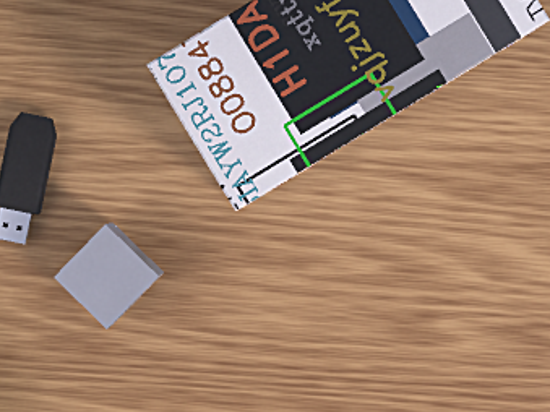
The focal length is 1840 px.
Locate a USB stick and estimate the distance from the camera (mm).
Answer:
(23, 175), 680 mm

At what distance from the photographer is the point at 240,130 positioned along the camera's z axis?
2.026ft

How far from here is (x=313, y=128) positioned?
617 millimetres

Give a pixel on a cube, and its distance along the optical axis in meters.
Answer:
[109,274], 0.663 meters

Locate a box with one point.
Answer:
(348, 42)

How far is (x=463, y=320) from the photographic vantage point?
68.8 cm

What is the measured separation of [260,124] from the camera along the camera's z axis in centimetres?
61.7

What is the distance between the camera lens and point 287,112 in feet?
2.02
